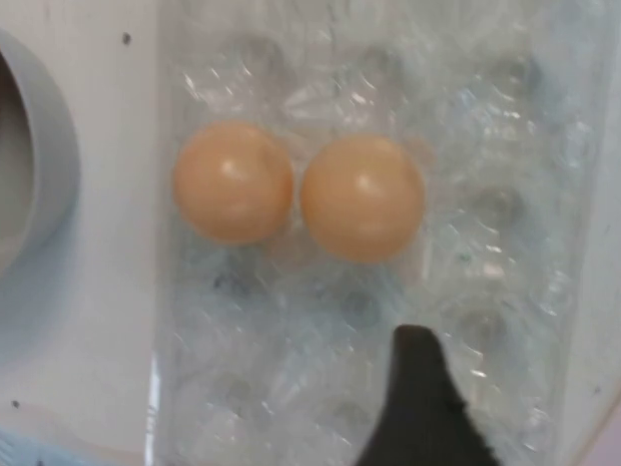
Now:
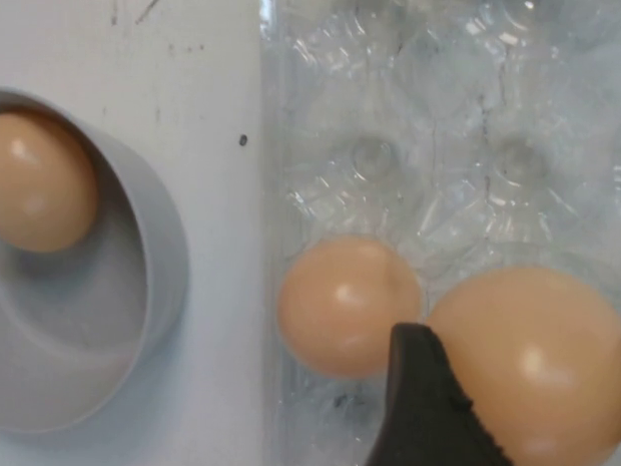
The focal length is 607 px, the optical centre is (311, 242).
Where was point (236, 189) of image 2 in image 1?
[135, 78]
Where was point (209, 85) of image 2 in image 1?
out of view
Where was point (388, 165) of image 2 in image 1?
[271, 62]
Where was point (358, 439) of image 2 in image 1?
[239, 308]
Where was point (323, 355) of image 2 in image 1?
[200, 211]
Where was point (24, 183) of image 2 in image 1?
out of view
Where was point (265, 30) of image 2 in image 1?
out of view
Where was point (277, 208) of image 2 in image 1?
[173, 97]
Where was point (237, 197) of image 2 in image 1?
[136, 85]
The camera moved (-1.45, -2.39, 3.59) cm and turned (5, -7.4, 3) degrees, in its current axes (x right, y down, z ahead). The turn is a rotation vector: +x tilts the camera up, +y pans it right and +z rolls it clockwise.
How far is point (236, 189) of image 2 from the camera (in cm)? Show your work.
In image 1: (135, 78)
Lens distortion: small
With the camera's turn undone = (135, 78) rotated by (-5, 7.4, -3) degrees = (213, 144)
Shift in y = 144 − 189 = -45 px
Pixels from centre = 144 − 242 = -98 px
Depth = (focal length × move down − pixels from centre × move ahead) / shift = (607 × (-2.39) − (-98) × 3.59) / (-45) = (-1450.73 − (-351.82)) / (-45) = -1098.91 / (-45) = 24.4 cm
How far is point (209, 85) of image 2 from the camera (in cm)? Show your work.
In image 1: out of view, so can't triangulate
Estimated depth ≈ 24.6 cm
